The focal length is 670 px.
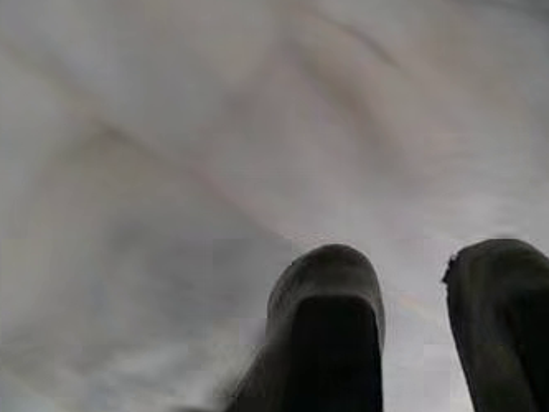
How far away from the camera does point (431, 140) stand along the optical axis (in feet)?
2.144

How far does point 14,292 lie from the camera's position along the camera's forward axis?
0.673 m

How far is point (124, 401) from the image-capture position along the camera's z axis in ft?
2.187

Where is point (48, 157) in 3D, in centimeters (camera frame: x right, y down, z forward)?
(-22.0, -4.7, 66.8)

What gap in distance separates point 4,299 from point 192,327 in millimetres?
187

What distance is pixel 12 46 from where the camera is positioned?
69.7 centimetres

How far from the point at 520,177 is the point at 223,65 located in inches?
12.41

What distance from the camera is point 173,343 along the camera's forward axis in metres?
0.666

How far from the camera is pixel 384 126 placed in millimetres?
657

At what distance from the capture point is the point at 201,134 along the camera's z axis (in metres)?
0.665

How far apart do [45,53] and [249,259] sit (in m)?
0.293

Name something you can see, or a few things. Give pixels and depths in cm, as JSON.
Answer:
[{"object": "pale marble floor", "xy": [284, 65], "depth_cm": 66.5}]

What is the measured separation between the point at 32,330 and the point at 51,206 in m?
0.123

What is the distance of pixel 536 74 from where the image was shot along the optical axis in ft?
2.141

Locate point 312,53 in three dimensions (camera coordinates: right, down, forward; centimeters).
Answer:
(3.9, -15.2, 66.4)
